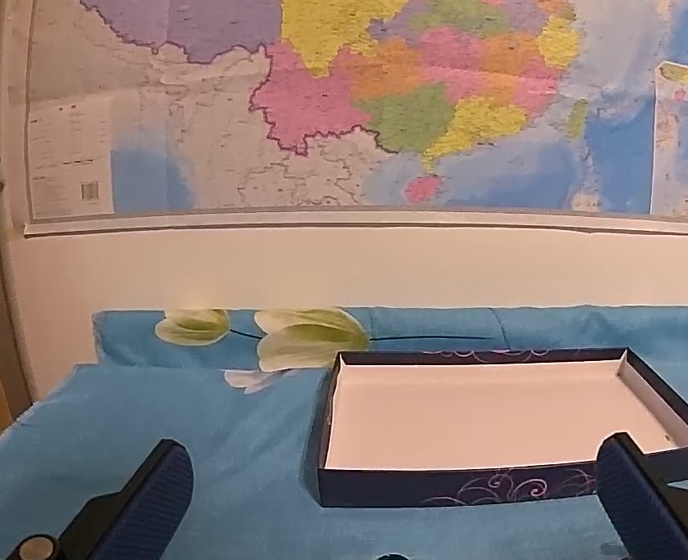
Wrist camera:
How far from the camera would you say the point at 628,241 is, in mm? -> ~524 mm
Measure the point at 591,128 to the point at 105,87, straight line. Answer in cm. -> ~55.8 cm
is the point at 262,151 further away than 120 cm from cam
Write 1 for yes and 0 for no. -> 0
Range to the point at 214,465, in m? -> ~0.346 m
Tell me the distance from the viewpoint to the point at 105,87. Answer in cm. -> ~51.5 cm
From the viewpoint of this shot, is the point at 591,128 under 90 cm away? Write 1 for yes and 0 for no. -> 1
